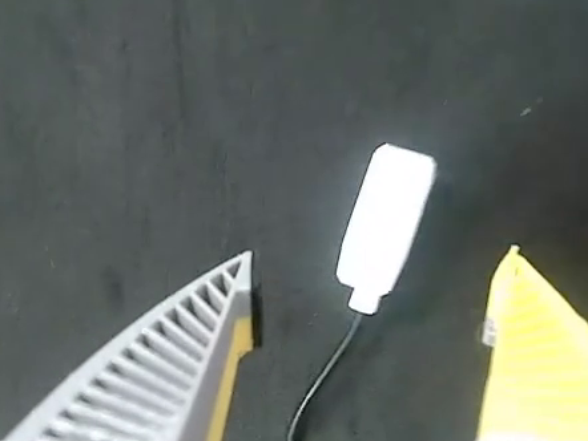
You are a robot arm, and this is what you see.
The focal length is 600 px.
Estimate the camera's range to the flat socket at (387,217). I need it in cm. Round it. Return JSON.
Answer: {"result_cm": 20}
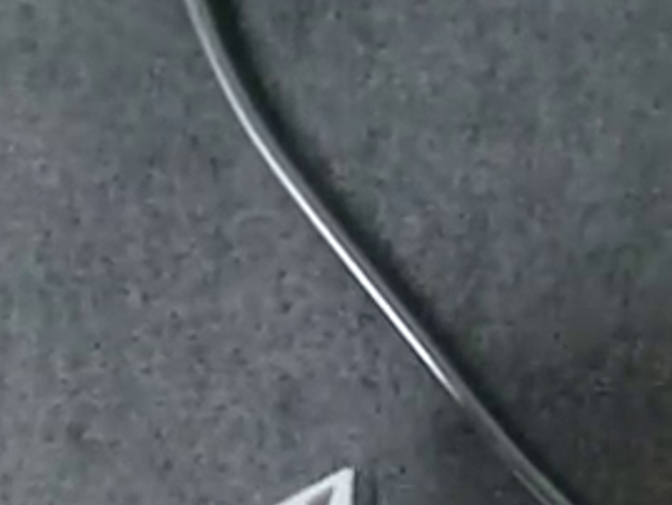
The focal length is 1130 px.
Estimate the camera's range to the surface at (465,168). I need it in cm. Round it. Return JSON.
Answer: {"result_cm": 14}
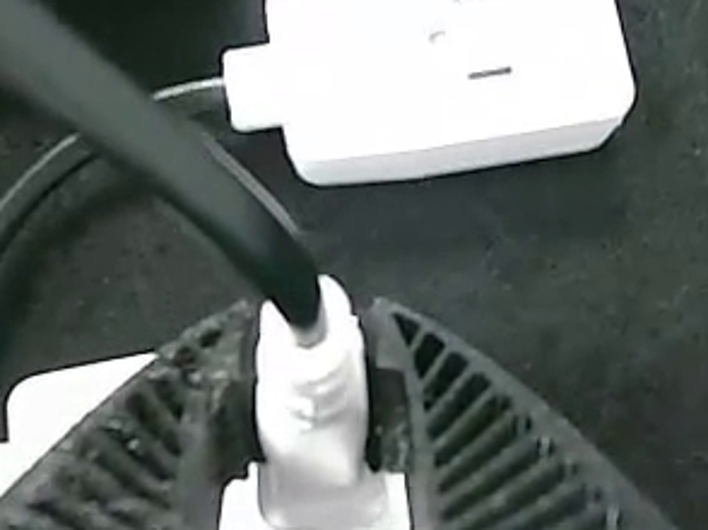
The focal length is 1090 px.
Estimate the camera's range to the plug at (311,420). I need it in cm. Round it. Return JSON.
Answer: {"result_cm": 12}
